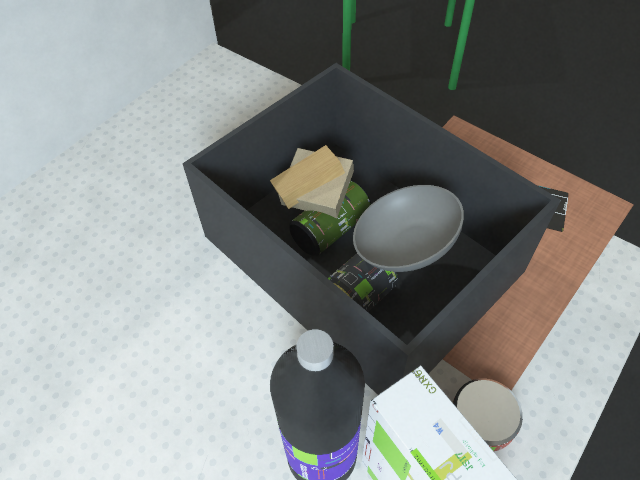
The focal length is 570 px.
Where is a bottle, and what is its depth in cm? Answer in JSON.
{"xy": [318, 407], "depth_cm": 49.2}
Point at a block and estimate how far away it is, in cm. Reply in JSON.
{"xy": [307, 175], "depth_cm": 83.9}
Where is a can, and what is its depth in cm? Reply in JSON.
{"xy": [490, 411], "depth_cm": 70.9}
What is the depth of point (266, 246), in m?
0.732
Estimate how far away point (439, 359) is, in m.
0.772
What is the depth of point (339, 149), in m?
1.021
